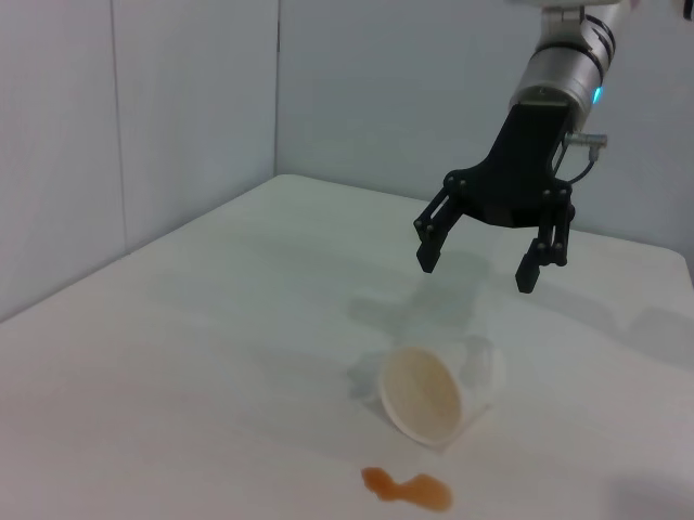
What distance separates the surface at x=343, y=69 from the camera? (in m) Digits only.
0.957
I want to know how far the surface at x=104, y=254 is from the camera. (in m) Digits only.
0.687
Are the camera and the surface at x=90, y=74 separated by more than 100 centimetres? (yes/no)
No
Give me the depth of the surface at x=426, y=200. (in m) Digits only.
0.991
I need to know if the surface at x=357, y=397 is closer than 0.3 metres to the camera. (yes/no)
No
